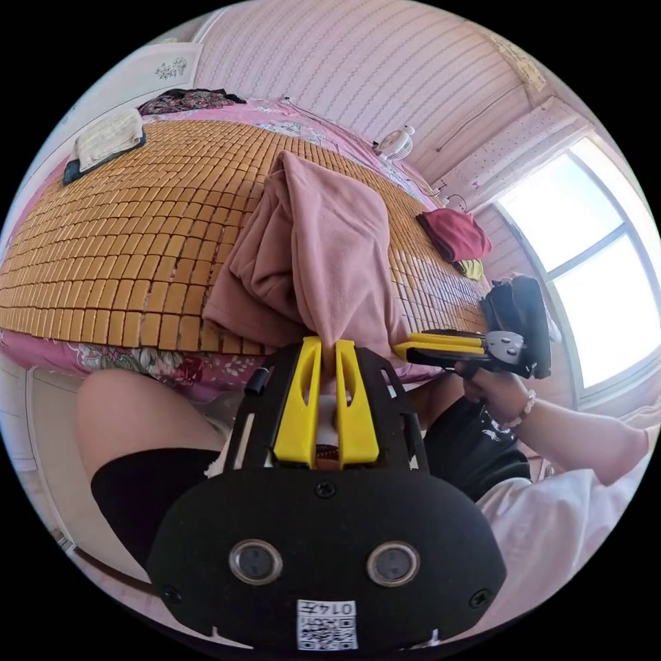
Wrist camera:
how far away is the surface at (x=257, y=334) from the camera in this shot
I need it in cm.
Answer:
That's 22.0 cm.
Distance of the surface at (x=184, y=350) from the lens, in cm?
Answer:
Depth: 19.0 cm.
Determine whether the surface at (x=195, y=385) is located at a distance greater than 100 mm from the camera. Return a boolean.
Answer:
True
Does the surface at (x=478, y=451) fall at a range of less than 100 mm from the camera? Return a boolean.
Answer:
False
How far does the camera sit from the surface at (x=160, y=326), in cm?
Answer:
Approximately 17.8 cm.
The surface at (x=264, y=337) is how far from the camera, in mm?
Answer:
Roughly 223 mm from the viewpoint.
